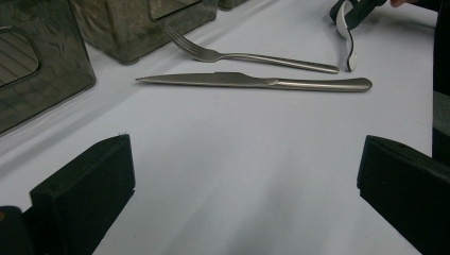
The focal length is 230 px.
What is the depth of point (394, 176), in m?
0.069
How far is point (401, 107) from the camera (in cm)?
23.2
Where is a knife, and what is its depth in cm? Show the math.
Position in the image: (235, 80)
Opposite edges: (151, 76), (371, 85)
Span in the image = √((371 − 151)² + (85 − 76)²) = 220 px
Real span ≈ 22.1 cm
Depth = focal length × real span ÷ span in the image = 230 × 22.1 ÷ 220 = 23.1 cm
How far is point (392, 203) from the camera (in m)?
0.070
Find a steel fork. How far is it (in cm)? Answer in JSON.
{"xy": [205, 55], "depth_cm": 24.2}
